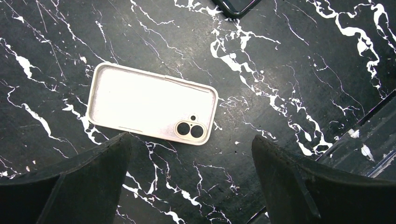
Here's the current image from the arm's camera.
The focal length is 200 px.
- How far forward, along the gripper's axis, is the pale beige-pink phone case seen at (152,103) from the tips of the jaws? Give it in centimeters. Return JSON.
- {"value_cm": 9.0}
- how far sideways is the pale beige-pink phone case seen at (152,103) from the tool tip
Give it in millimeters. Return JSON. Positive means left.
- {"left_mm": 51}
